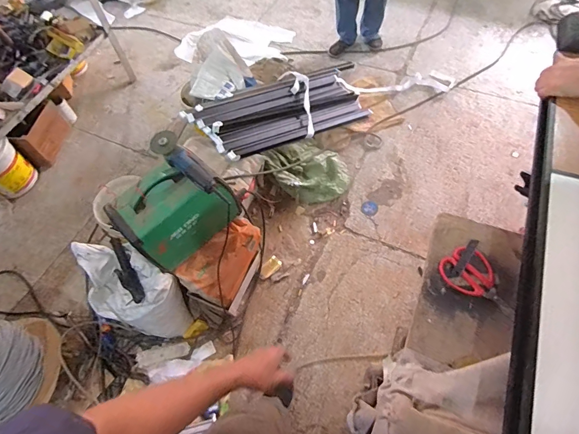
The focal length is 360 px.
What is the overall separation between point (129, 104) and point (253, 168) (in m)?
1.308

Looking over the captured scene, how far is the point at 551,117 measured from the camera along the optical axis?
0.793 m

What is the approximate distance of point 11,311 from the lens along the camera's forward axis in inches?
66.99

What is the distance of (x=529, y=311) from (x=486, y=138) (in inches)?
69.55

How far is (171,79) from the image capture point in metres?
2.572

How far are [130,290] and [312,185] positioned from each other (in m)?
0.988

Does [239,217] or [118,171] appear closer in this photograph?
[239,217]

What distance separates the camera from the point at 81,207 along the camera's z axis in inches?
77.07

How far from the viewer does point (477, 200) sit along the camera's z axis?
1.847 m

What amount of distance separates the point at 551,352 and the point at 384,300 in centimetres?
110.0

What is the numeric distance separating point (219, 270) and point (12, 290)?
1.156 meters

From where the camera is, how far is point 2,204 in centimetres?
199.6

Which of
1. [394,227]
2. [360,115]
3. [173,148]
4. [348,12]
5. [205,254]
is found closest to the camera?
[173,148]

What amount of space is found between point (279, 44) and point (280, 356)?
2468 millimetres

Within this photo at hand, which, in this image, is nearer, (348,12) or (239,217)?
(239,217)

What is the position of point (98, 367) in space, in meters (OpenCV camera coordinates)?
(-0.762, 0.596, 1.437)

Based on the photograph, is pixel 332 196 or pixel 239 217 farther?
pixel 332 196

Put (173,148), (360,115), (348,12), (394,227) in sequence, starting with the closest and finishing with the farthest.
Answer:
(173,148), (394,227), (360,115), (348,12)

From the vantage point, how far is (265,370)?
627 millimetres

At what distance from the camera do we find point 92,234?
1.921m

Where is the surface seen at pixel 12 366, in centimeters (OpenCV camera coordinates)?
(-95.8, 51.6, 124.6)

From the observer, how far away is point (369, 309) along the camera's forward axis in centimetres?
161.4

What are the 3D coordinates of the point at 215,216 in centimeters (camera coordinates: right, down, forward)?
(-29.2, -0.2, 142.3)
